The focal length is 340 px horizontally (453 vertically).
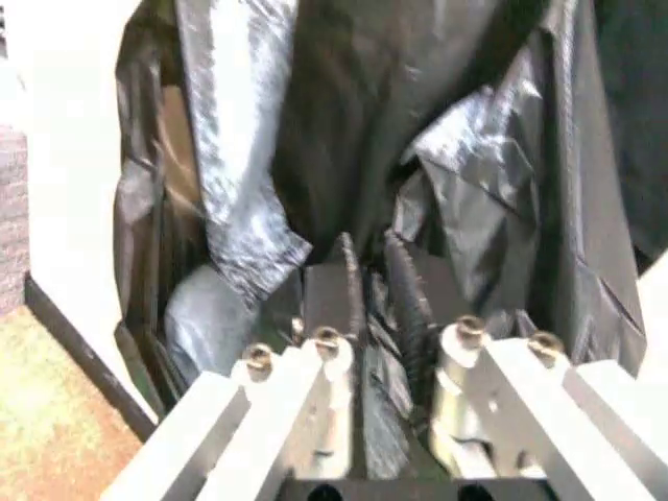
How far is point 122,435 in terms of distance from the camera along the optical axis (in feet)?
1.952

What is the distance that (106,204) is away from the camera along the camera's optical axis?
0.490 metres

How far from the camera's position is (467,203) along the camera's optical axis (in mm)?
182

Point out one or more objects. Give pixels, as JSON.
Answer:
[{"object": "garbage bag", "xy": [234, 157]}]

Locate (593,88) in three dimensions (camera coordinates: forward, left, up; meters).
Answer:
(0.169, -0.131, 0.061)

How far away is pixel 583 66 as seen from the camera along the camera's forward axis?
0.167 metres

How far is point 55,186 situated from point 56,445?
0.315 metres

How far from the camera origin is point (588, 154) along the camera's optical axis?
168mm

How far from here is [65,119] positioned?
1.608ft

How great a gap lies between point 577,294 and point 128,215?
21.0 centimetres

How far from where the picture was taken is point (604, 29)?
188 mm

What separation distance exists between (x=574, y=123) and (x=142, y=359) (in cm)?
23.5

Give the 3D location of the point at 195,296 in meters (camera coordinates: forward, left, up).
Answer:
(0.170, 0.069, -0.017)

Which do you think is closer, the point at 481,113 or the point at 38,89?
the point at 481,113

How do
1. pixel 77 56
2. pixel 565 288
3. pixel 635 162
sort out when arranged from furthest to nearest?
pixel 77 56
pixel 635 162
pixel 565 288

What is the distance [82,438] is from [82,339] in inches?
5.13

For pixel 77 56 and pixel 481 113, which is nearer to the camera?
pixel 481 113

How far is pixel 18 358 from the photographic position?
23.65 inches
